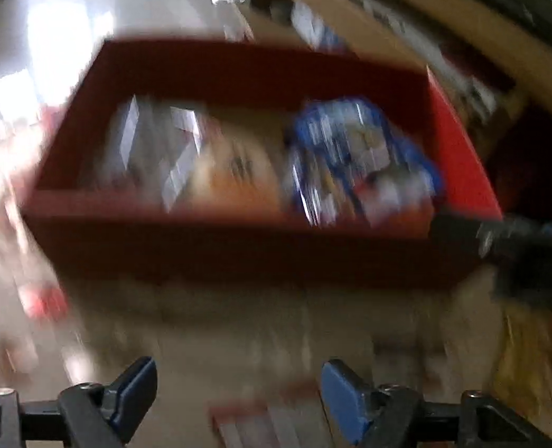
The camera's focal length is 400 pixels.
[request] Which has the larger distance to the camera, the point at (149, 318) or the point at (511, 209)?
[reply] The point at (511, 209) sits farther back.
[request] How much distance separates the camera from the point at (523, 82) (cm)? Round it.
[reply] 31 cm or so.
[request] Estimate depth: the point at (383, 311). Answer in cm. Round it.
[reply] 25 cm or so.
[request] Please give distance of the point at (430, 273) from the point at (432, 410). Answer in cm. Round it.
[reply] Around 15 cm, point to point.
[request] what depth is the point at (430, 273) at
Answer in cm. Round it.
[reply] Around 23 cm.
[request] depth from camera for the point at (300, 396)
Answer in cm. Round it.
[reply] It's about 20 cm away.
